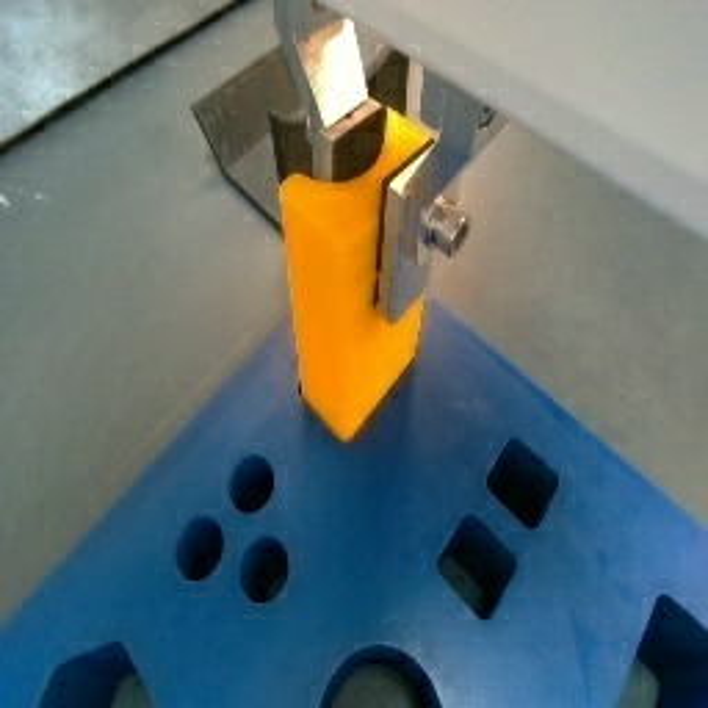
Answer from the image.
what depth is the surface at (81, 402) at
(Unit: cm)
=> Approx. 25.1 cm
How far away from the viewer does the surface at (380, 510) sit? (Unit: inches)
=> Approx. 6.7 in
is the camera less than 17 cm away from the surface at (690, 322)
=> No
